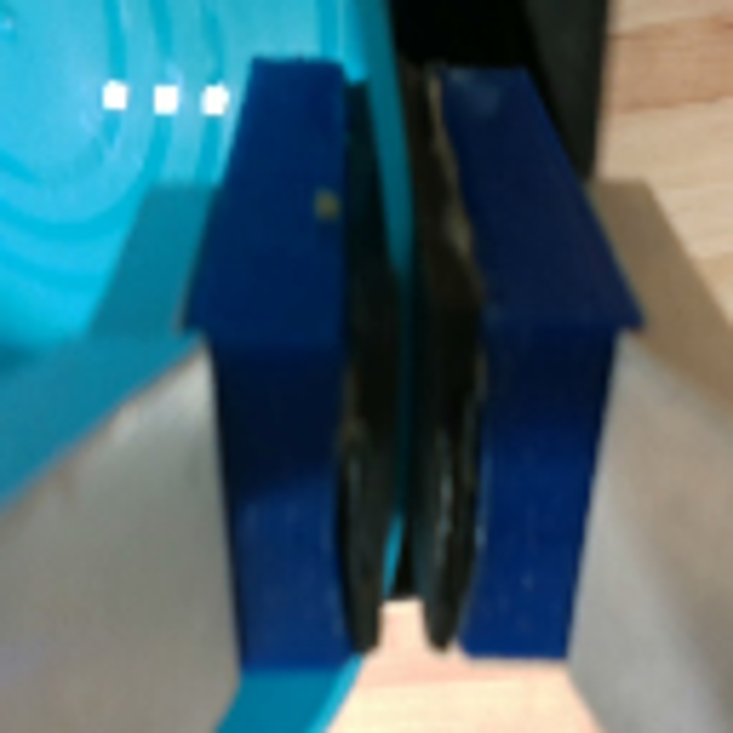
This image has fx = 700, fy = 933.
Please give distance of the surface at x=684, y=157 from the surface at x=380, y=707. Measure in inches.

around 12.0 inches

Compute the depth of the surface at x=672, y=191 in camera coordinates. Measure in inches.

around 15.3 inches

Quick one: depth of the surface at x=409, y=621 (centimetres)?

around 47.5 centimetres

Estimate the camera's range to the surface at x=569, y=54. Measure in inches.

around 10.3 inches

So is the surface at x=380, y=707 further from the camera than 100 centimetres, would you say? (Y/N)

N

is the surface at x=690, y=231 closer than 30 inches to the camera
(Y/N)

Y

